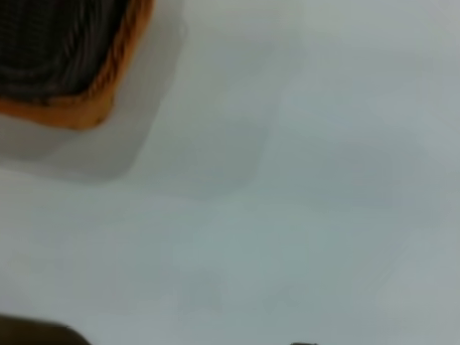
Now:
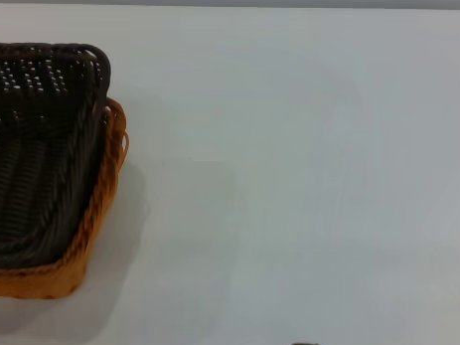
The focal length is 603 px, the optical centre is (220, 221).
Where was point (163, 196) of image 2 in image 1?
[203, 19]
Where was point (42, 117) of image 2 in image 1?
out of view
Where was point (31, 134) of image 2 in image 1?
out of view
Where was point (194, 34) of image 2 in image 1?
out of view
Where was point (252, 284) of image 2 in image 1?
[296, 132]
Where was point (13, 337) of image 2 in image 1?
[36, 168]
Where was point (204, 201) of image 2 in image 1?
[249, 29]
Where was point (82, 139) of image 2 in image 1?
out of view
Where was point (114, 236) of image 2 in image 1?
[146, 63]
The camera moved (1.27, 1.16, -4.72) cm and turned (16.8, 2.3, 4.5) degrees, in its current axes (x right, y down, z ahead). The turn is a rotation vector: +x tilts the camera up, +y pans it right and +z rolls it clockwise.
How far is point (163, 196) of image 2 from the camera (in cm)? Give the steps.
Match in image 1: (203, 19)
Lens distortion: small
Without the rotation = (203, 19) rotated by (-16.8, -2.3, -4.5) degrees = (172, 205)
Parallax in x = 172 − 163 = 9 px, too small to triangulate
Depth ≈ 58.3 cm
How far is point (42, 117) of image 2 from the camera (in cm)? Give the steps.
Match in image 1: out of view, so can't triangulate
Depth ≈ 56.7 cm
